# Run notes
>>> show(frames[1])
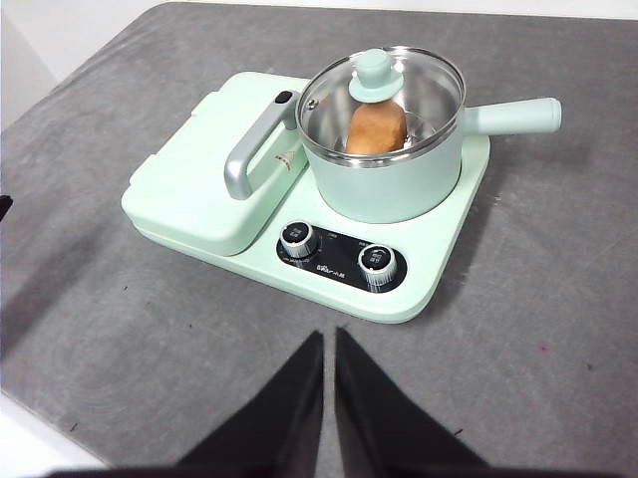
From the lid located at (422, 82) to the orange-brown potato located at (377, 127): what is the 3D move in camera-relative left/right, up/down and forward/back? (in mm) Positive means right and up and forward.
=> [-46, -49, -27]
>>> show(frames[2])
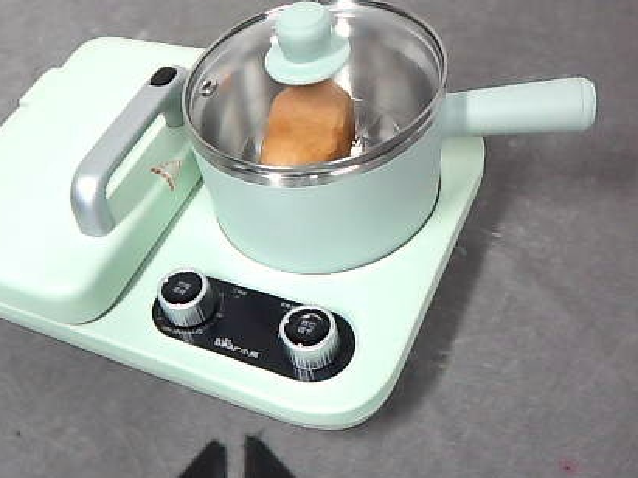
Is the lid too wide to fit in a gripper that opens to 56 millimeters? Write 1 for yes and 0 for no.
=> 1
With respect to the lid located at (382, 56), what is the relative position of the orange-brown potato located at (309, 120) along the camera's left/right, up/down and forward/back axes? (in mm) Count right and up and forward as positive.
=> [-48, -45, -26]
